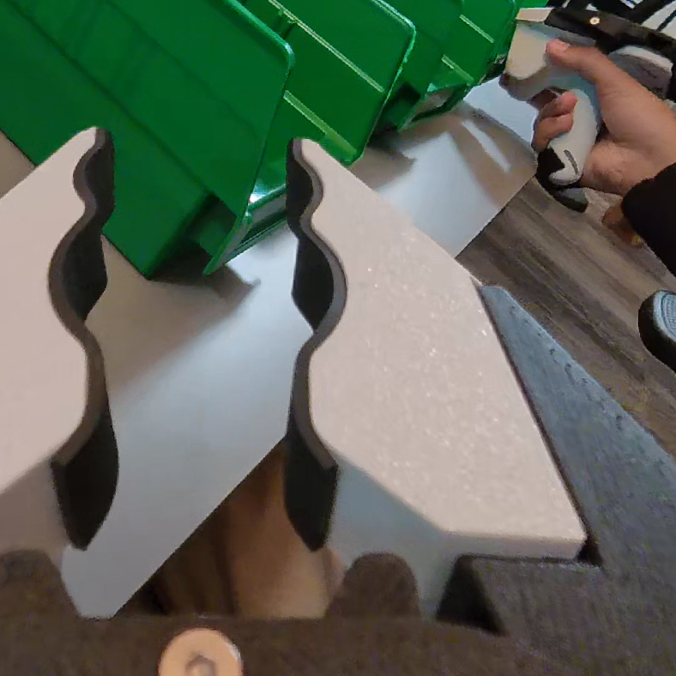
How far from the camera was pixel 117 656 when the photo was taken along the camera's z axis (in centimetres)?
5.5

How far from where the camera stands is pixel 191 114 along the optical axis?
0.633 feet

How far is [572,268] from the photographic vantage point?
8.344ft

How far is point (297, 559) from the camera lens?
21.9 cm

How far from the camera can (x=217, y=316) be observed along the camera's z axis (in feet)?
0.81

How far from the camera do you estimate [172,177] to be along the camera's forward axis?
0.21 metres
